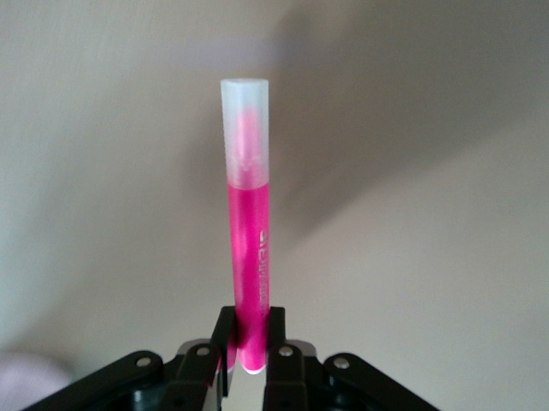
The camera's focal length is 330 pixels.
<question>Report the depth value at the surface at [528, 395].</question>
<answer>Approximately 16.8 in.</answer>
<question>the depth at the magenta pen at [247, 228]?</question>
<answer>Approximately 4.9 in.</answer>
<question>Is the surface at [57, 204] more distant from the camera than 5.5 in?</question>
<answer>Yes.</answer>
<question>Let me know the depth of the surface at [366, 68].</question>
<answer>Approximately 6.0 in.</answer>
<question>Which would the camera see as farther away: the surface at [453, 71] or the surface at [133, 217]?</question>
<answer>The surface at [133, 217].</answer>
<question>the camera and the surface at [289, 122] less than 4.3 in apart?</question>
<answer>No.</answer>
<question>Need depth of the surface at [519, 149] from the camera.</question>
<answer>Approximately 7.4 in.</answer>
